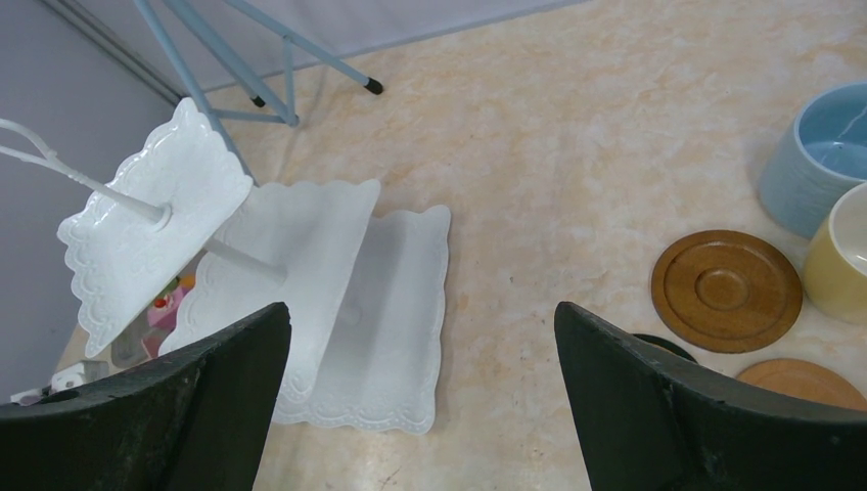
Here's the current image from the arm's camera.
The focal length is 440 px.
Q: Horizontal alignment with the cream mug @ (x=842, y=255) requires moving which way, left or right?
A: right
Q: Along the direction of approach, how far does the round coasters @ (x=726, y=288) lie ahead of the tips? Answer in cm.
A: 13.5 centimeters
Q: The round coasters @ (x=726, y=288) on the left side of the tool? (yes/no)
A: no
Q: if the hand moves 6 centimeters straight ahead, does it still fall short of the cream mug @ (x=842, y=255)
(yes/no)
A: yes
